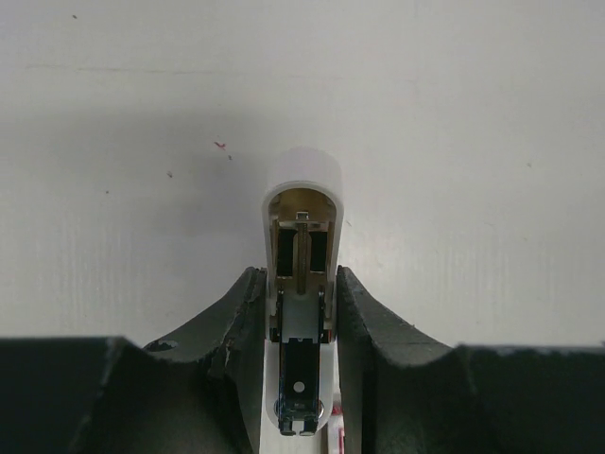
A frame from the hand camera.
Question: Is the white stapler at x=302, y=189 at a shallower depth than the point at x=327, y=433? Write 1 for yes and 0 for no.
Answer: 1

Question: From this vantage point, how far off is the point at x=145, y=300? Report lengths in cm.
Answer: About 17.5 cm.

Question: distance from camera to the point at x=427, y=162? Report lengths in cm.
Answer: About 19.7 cm.

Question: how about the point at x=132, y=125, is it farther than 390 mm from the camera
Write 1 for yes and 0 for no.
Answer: 0

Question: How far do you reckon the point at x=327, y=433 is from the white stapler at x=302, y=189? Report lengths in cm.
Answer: About 14.1 cm.

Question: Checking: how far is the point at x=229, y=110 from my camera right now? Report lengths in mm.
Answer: About 179 mm.

